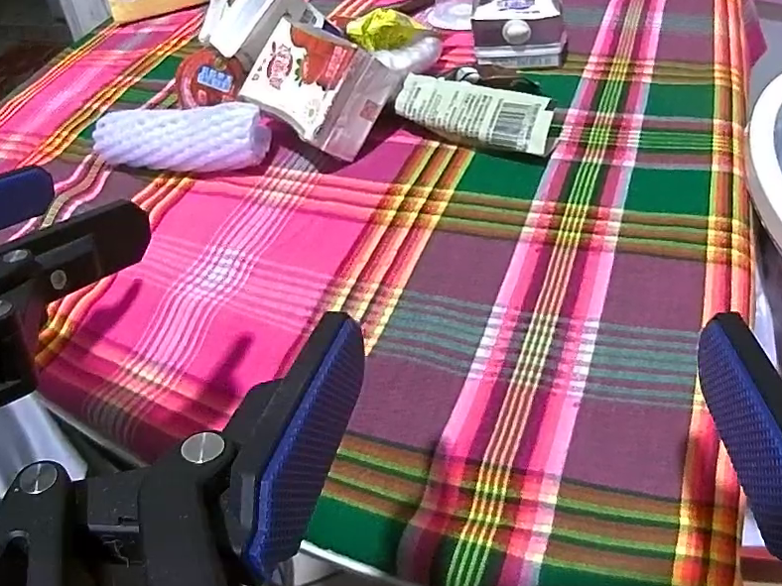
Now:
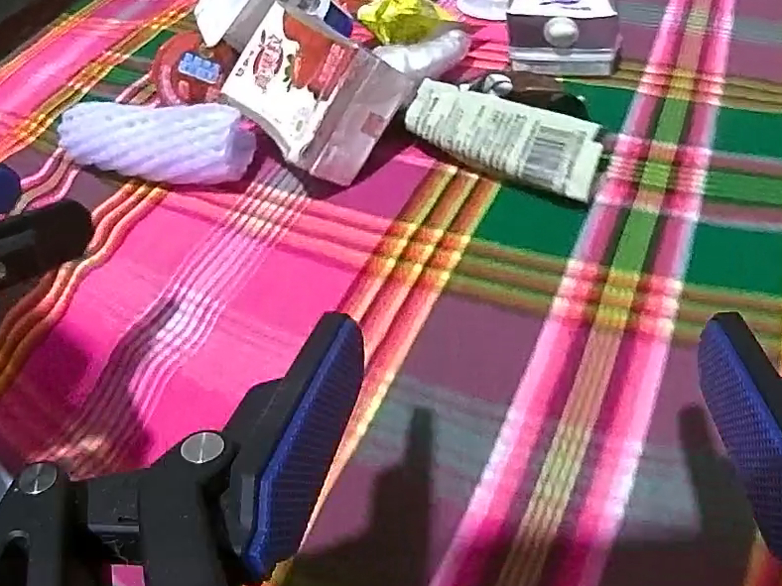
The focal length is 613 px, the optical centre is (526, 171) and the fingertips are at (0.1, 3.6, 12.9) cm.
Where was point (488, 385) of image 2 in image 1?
[475, 291]
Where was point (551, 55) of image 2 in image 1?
[509, 51]
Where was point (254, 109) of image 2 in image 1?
[271, 104]
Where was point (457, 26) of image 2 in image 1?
[431, 34]
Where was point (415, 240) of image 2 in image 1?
[409, 196]
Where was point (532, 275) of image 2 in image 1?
[504, 212]
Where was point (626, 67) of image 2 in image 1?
[572, 59]
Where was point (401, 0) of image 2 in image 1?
[382, 15]
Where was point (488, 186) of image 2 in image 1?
[465, 153]
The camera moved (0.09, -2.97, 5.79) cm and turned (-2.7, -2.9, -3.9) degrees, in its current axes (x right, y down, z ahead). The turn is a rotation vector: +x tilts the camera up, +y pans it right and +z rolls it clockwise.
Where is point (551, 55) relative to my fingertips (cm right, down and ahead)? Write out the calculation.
In image 1: (509, 51)
Lens distortion: small
Corrected for the turn = (509, 51) rotated by (2.7, 2.9, 3.9) degrees = (549, 21)
Shift in y = 21 - 55 = -34 px
Pixels from centre = 21 - 171 = -150 px
Depth = (focal length * move down - pixels from centre * move ahead) / shift = (613 * (-2.97) - (-150) * 5.79) / (-34) = (-1820.61 - (-868.5)) / (-34) = -952.11 / (-34) = 28.0 cm
Right of the camera = (x - centre x) * depth / focal length = (551 - 526) * 28.0 / 613 = 1.1 cm
Down from the camera = (y - centre y) * depth / focal length = (55 - 171) * 28.0 / 613 = -5.3 cm
From the fingertips = (right, down, depth) - fingertips = (1.1, -5.3, 28.0) - (0.1, 3.6, 12.9) = (1.0, -8.9, 15.1) cm
Between the fingers? no
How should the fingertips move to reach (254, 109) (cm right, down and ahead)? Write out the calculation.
In image 1: (271, 104)
Lens distortion: large, but it has little effect on this depth
Corrected for the turn = (271, 104) rotated by (2.7, 2.9, 3.9) degrees = (311, 60)
Shift in x = 311 - 254 = 57 px
Pixels from centre = 311 - 526 = -215 px
Depth = (focal length * move right - pixels from centre * move ahead) / shift = (613 * 0.09 - (-215) * 5.79) / 57 = (55.17 - (-1244.85)) / 57 = 1300.02 / 57 = 22.8 cm
Right of the camera: about -10.9 cm
Down from the camera: about -2.5 cm
From the fingertips = (right, down, depth) - fingertips = (-10.9, -2.5, 22.8) - (0.1, 3.6, 12.9) = (-11.0, -6.1, 9.9) cm
Between the fingers? no
